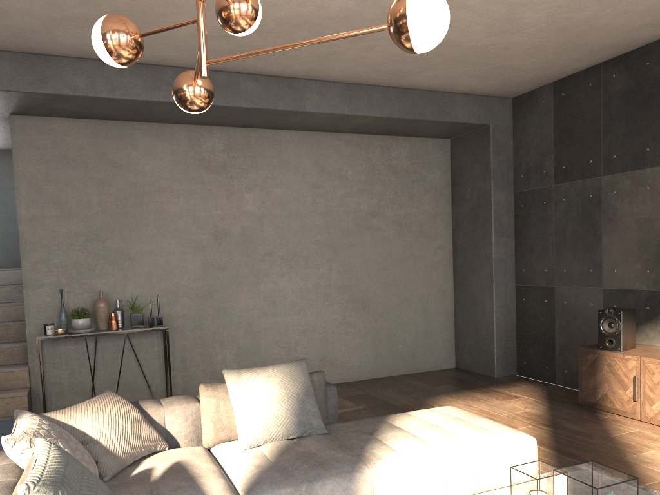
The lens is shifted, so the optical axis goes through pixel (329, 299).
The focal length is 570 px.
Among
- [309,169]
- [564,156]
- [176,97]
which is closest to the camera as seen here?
[176,97]

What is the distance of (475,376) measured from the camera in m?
6.46

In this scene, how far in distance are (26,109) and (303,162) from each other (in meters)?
2.60

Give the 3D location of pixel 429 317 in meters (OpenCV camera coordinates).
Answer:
(1.19, 0.21, 6.79)

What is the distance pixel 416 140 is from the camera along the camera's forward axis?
6.60 m

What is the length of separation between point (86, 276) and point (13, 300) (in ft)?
4.37

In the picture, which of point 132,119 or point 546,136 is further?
point 546,136

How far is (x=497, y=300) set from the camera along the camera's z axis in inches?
246

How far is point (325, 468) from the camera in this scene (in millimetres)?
2823

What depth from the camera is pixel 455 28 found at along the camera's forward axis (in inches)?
166

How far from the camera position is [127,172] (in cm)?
538

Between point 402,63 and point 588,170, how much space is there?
2014 millimetres

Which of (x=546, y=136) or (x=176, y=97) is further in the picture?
(x=546, y=136)

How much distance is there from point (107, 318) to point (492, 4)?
4049 mm

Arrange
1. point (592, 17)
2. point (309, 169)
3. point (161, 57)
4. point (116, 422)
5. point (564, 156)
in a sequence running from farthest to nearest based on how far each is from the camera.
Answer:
point (309, 169), point (564, 156), point (161, 57), point (592, 17), point (116, 422)

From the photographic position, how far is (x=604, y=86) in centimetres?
510

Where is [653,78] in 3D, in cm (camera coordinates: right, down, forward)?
(265, -182, 467)

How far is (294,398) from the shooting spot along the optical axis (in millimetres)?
3287

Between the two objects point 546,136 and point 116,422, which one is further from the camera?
point 546,136

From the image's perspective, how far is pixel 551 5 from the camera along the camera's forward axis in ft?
12.8

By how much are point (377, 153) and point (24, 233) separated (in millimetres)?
3674

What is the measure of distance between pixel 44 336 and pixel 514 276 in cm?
476

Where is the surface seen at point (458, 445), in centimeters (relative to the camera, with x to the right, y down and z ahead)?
(70, 80, 310)
